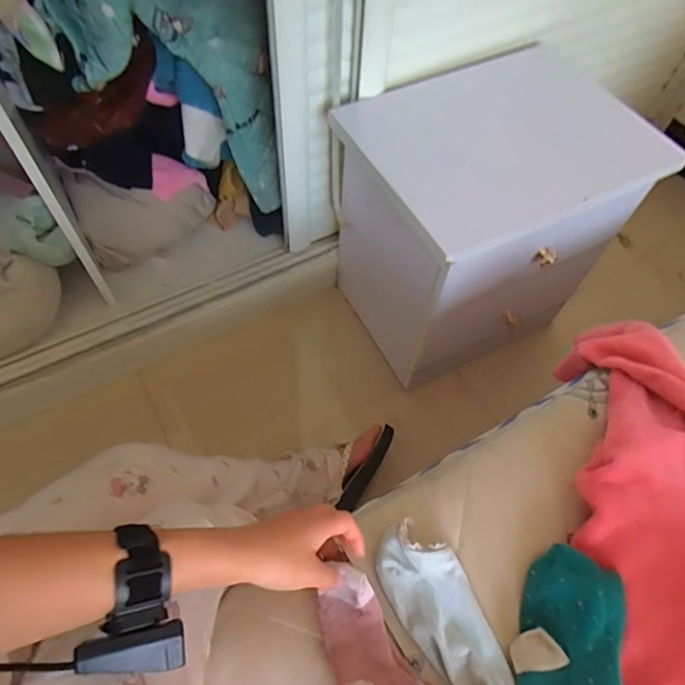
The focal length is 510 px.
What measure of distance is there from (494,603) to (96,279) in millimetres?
868

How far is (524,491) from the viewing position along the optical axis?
0.53 metres

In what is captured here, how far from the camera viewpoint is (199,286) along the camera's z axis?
1.04 meters

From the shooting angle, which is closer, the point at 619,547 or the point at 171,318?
the point at 619,547

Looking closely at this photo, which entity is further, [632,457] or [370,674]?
[632,457]

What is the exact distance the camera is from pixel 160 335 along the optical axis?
989 mm

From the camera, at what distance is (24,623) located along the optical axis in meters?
0.30

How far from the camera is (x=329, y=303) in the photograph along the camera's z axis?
1.20m

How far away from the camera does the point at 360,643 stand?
0.44m

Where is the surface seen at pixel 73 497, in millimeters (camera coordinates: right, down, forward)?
(-265, 153, 492)

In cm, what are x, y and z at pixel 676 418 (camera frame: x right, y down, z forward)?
(34.5, 7.9, 54.1)

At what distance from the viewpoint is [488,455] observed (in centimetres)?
55.8

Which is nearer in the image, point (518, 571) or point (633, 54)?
point (518, 571)

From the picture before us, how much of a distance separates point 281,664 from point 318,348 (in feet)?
2.83

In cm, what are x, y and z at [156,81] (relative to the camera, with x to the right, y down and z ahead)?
(-34.6, -48.5, 93.4)

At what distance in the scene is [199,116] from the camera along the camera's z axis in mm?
970

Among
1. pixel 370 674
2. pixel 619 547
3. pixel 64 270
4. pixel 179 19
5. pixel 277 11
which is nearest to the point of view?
pixel 370 674

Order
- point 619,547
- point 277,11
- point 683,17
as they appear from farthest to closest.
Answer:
1. point 683,17
2. point 277,11
3. point 619,547

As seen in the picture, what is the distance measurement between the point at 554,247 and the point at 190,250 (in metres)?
0.71

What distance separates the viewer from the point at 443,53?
86.7 cm

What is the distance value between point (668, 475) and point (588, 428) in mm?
100

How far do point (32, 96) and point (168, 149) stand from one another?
244 mm

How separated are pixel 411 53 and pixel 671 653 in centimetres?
84.4
